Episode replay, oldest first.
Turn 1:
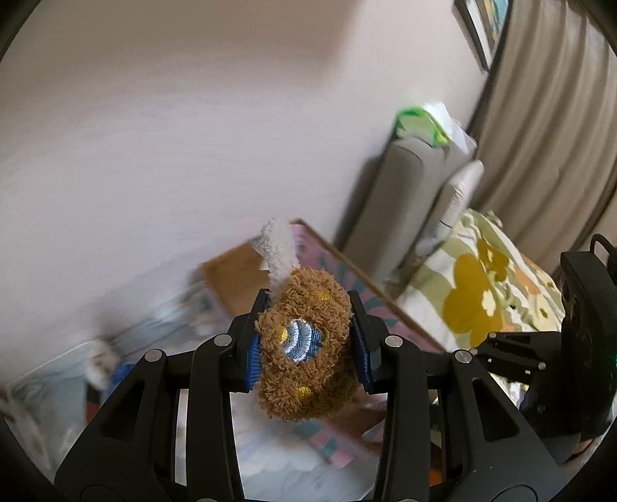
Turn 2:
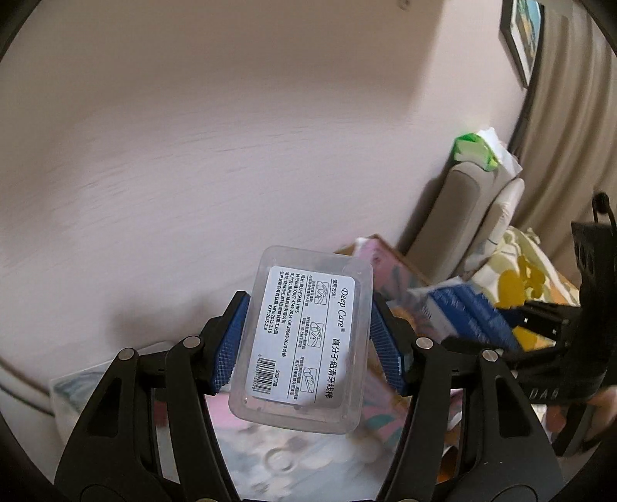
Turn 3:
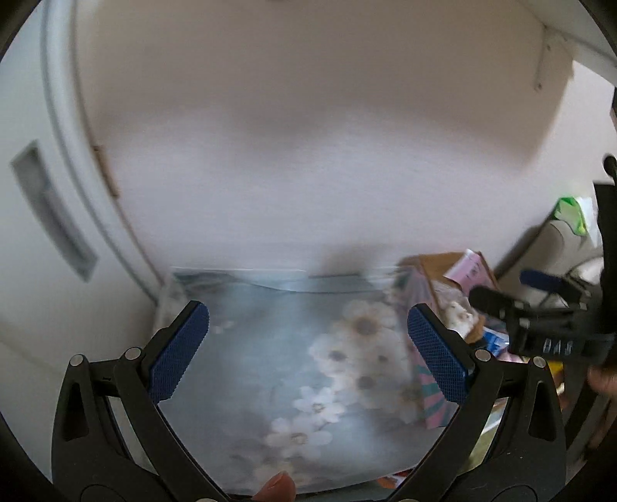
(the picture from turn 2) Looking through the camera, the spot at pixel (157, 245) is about 21.8 cm away.
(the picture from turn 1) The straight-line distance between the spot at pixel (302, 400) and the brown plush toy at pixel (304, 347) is 2.3 cm.
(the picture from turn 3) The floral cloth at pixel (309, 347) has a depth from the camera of 37.7 cm.
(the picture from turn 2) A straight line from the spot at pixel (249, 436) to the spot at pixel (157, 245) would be 24.8 cm long.
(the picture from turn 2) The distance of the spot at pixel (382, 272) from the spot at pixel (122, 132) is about 40.3 cm.
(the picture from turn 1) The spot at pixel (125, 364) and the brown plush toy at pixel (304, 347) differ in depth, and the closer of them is the brown plush toy at pixel (304, 347).
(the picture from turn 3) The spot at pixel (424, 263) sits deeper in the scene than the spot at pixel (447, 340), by 31.0 cm.
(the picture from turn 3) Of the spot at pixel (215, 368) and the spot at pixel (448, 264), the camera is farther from the spot at pixel (448, 264).
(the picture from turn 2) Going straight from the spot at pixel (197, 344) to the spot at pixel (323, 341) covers 5.4 cm.
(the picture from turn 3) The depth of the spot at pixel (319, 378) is 34.0 cm.
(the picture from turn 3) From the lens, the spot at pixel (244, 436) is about 26.5 cm away.
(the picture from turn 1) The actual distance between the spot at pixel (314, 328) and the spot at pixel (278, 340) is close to 1.6 cm.
